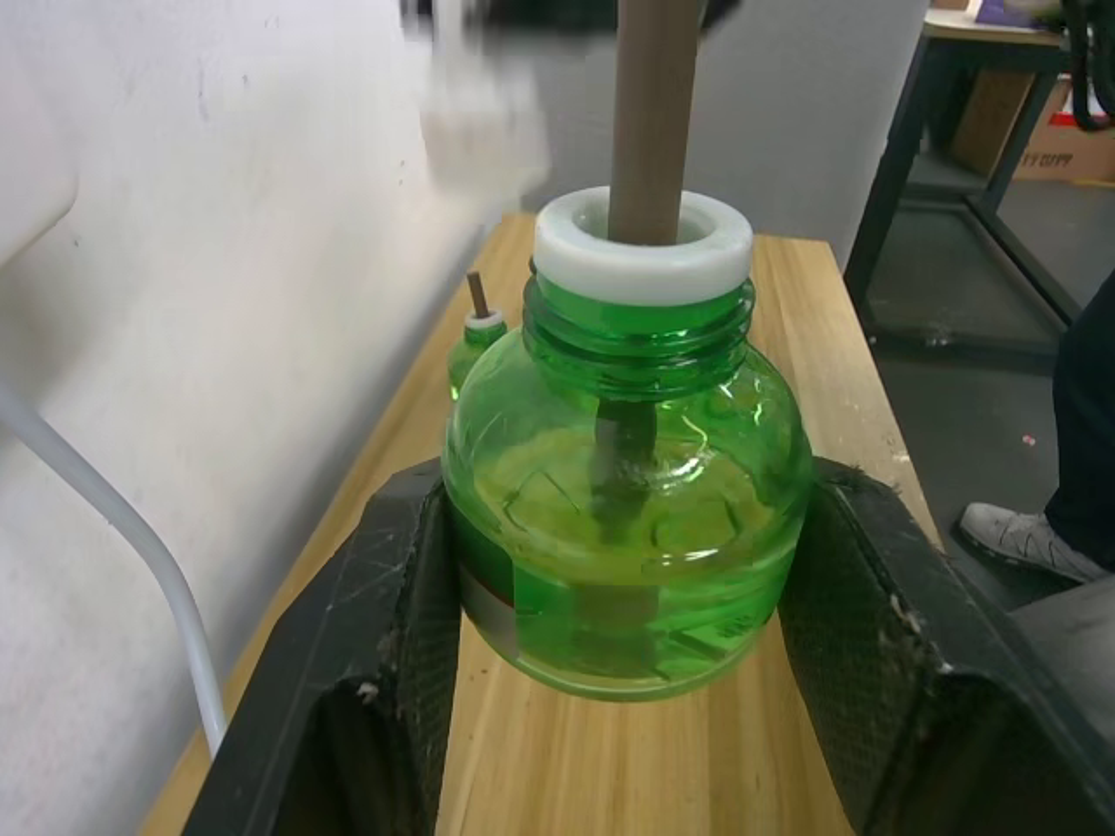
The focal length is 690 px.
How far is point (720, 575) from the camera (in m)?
0.07
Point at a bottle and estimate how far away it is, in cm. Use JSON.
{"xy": [629, 460], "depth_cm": 7.1}
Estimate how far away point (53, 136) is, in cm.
15.6
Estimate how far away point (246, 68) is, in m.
0.27
